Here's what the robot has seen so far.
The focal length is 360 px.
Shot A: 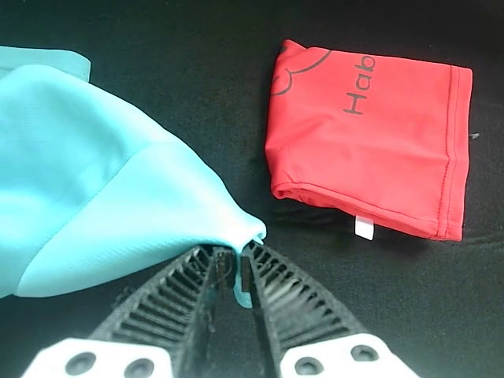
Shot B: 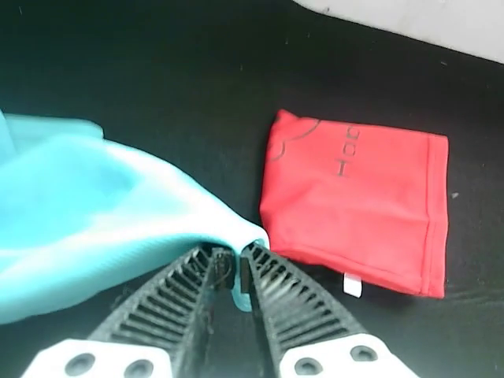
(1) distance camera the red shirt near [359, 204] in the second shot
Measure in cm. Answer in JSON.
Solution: {"result_cm": 29.0}
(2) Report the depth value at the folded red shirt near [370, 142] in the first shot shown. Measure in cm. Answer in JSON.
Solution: {"result_cm": 26.5}
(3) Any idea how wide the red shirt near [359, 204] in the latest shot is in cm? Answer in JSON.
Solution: {"result_cm": 15.5}
